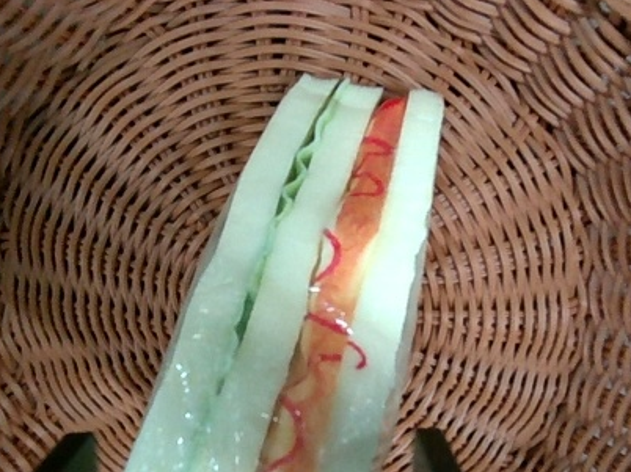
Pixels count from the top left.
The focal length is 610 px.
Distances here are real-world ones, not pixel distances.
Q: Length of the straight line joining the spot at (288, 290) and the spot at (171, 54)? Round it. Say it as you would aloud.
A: Eleven centimetres.
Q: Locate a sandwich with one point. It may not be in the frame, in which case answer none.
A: (302, 372)
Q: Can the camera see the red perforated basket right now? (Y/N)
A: N.
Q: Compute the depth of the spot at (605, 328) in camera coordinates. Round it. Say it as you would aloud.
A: Twenty-one centimetres.
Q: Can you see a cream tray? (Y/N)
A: N.
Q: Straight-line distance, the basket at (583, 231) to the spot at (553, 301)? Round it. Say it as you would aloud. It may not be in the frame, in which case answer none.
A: Three centimetres.
